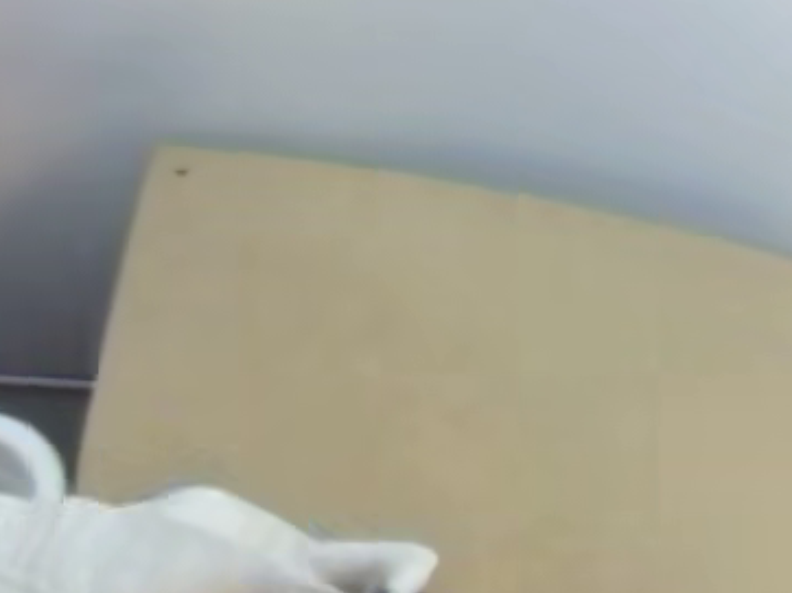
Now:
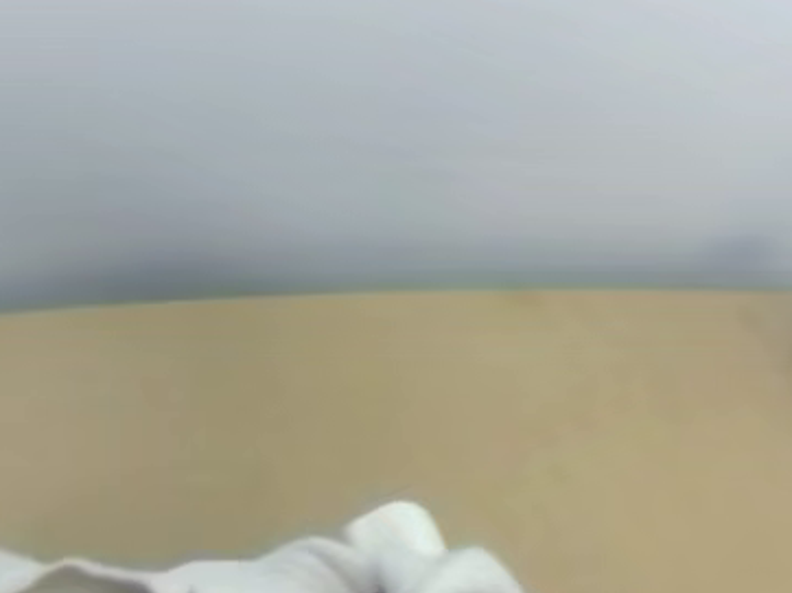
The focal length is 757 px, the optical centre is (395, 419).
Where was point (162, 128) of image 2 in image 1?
[570, 30]
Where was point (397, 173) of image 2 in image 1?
[755, 131]
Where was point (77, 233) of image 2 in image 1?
[463, 110]
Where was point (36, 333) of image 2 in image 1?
[404, 192]
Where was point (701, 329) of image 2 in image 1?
out of view
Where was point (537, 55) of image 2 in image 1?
out of view
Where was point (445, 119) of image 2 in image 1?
out of view
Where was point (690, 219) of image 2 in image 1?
out of view
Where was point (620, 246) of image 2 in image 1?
out of view
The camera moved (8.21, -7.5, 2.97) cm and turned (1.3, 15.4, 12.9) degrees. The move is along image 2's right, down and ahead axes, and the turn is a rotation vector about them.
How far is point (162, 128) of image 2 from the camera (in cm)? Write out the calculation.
Match in image 1: (570, 30)
Lens distortion: too large to triangulate
Estimated depth ≈ 44.5 cm
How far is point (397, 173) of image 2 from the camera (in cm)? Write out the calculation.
Match in image 1: (755, 131)
Lens distortion: too large to triangulate
Estimated depth ≈ 56.3 cm
